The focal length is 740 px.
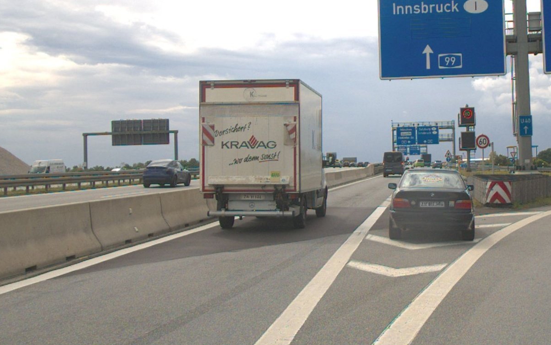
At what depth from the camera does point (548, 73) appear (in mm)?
32461

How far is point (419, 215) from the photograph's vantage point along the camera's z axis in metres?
13.4

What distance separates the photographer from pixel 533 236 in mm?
14712

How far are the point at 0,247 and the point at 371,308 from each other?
533cm

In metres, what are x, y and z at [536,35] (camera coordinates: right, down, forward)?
(11.94, -5.95, 32.78)

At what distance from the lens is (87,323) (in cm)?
727

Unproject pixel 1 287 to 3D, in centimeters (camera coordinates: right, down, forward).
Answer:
(-341, 136, 960)

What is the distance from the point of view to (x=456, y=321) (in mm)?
6967

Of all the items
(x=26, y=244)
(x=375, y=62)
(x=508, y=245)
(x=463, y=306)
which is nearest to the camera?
(x=463, y=306)

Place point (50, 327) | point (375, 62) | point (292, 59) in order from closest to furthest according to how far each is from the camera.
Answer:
point (50, 327) < point (292, 59) < point (375, 62)

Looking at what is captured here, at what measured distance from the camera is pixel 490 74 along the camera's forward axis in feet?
108

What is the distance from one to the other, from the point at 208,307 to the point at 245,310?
39 centimetres

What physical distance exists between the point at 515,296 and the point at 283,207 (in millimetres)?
7743

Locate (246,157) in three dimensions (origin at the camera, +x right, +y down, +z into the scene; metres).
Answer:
(-0.57, -0.29, 15.08)

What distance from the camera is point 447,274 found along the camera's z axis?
9.87 meters

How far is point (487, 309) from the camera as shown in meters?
7.59

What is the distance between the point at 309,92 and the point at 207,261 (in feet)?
20.5

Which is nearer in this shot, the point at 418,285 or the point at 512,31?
the point at 418,285

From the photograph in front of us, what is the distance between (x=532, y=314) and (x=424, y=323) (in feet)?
4.06

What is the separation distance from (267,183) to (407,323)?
8.33 m

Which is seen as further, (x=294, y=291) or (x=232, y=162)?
(x=232, y=162)

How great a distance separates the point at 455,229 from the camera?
44.2 ft
